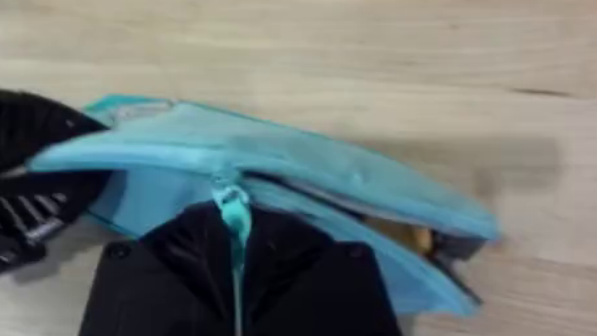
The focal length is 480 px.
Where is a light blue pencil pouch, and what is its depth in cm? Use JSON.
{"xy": [192, 154], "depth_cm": 20.5}
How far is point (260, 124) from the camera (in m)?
0.23
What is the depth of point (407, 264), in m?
0.21
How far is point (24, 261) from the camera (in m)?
0.20
